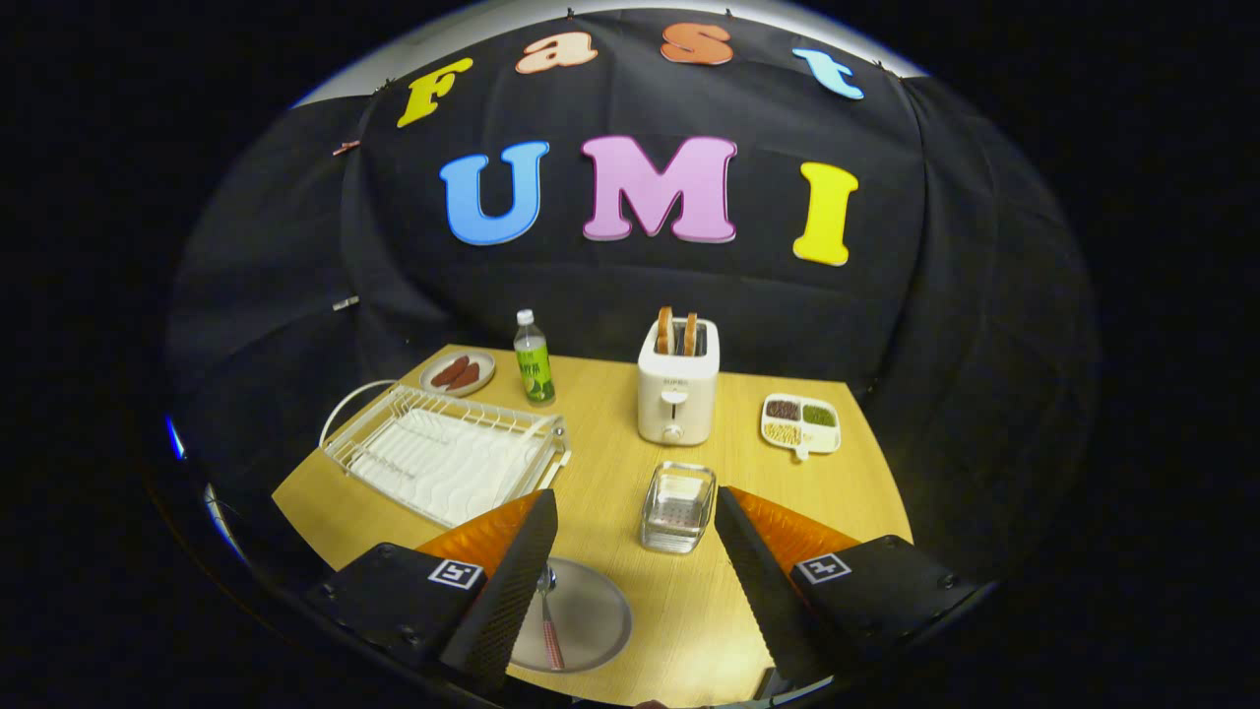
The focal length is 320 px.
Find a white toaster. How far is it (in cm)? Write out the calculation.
Location: (675, 375)
Edges: (638, 382), (717, 382)
Span in the image = 717 − 638 = 79 px
Actual span ≈ 11.3 cm
Distance = focal length × actual span / span in the image = 320 × 11.3 / 79 = 45.8 cm
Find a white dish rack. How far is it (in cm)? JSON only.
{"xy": [453, 454], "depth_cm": 46.4}
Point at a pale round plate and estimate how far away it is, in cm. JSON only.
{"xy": [478, 357], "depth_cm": 76.8}
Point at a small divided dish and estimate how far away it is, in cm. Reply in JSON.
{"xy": [798, 419], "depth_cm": 51.1}
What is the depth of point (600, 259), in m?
0.726
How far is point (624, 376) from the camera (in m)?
0.707
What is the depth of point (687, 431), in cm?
48.3
